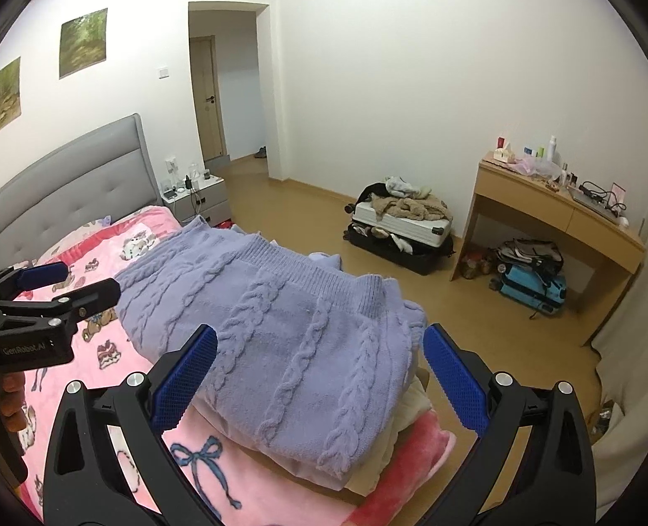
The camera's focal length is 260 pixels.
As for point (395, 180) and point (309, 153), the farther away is point (309, 153).
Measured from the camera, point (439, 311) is 1.3 m away.
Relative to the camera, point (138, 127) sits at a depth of 1.3 m.
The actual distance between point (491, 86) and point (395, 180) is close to 0.9 m.
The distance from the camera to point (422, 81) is 1.3 m.
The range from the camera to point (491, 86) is 1.0 m.
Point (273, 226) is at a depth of 2.0 m.
